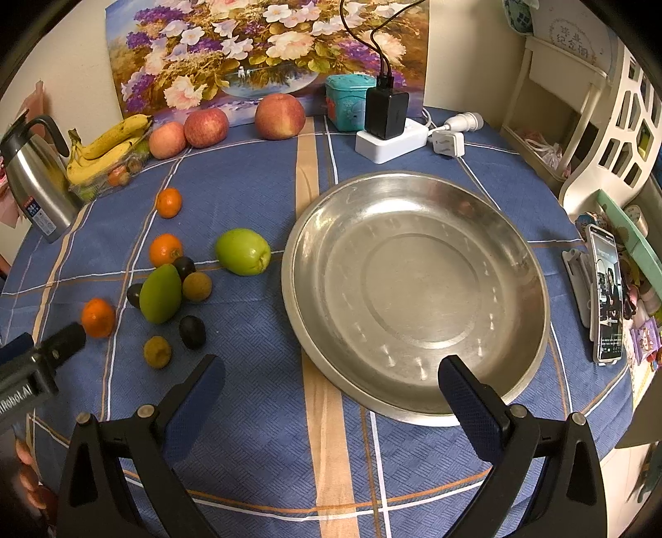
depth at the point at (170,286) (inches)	6.9
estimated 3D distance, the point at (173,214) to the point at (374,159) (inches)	10.3
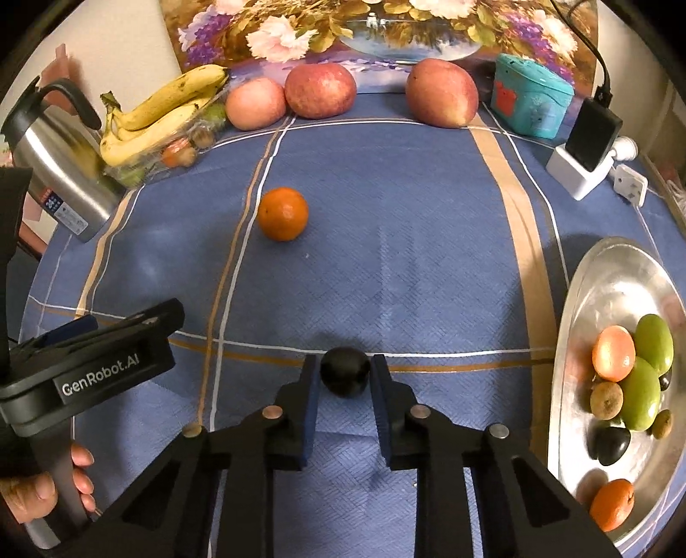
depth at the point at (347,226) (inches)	6.8
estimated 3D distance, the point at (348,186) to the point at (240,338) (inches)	5.2
